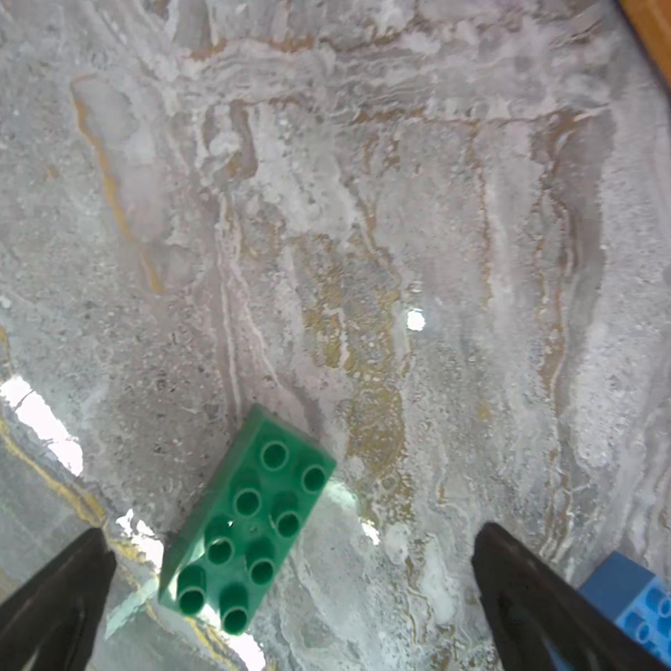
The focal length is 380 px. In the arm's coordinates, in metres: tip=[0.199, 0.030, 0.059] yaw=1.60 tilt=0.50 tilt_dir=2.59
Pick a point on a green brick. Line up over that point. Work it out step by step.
Green brick: at (225, 555)
Spot straight below the gripper: (267, 486)
Gap right in the picture ≈ -0.015 m
Gap up in the picture ≈ -0.019 m
Picture right, in the arm's axes = (cos(yaw), sin(yaw)) = (cos(1.60), sin(1.60)) = (-0.029, 1.000)
Picture up, in the arm's axes = (-sin(yaw), cos(yaw)) = (-1.000, -0.029)
Move = gap right · picture right + gap up · picture up = -0.015 · (-0.029, 1.000) + (-0.019) · (-1.000, -0.029) = (0.019, -0.014) m
Target = tip + move = (0.199, 0.030) + (0.019, -0.014) = (0.218, 0.016) m
Distance to move = √(0.019² + (-0.014)²) = 0.024 m
Lined up already (within 0.02 m)? 0.024 ≥ 0.02, so no
